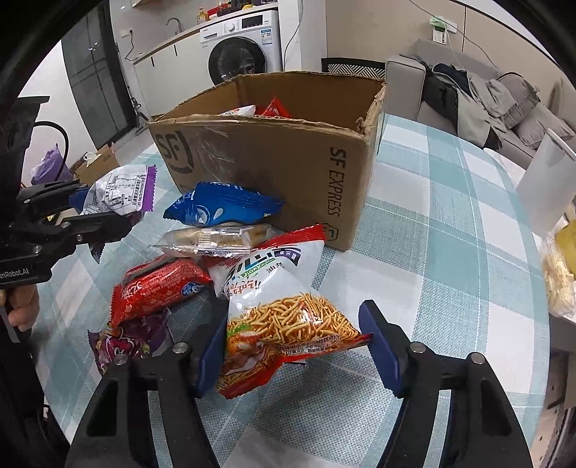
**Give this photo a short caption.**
Grippers handling snack packets beside a cardboard box

**What's the camera's distance to the tablecloth @ [443, 230]? [centimeters] Round it.**
20

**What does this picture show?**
Black gripper jaws are at a clear-fronted snack bag on a checked tablecloth, with other snack packets and a cardboard box nearby, while another gripper on the left holds a silver and purple packet.

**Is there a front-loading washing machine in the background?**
Yes, a white one with a round dark door stands at the back of the room.

